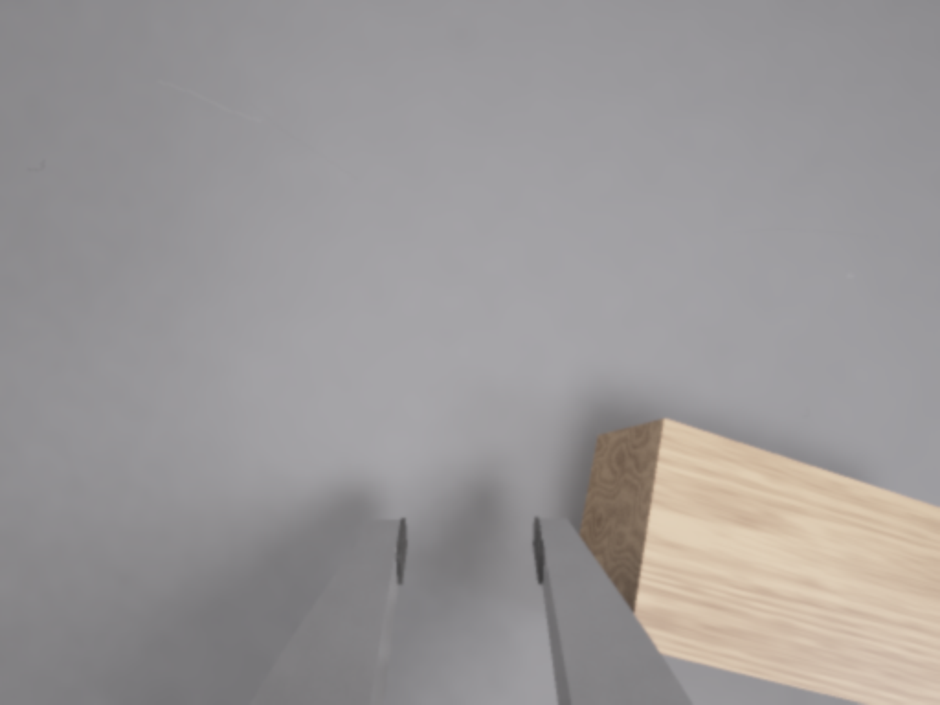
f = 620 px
how much left or right till im lined up with the block
Give it in cm.
right 8.3 cm
The gripper needs to line up with point column 250, row 417; what side-to-side move does that take? Give it in cm.
left 6.5 cm
For the fingertips to meet point column 711, row 691, what sideways, vertical and forward/back shift is required? Give it in cm.
right 7.9 cm / down 7.2 cm / forward 0.6 cm
Sideways and up-down adjustment to point the claw at point column 219, row 186? Give it in cm.
left 8.0 cm / up 7.8 cm
Along the tool's pointing axis, how far past the tip is point column 250, row 417? Give it in cm.
2.9 cm
How far must I push the gripper forward so the fingertips line up with point column 219, row 186? Give it in cm.
7.2 cm
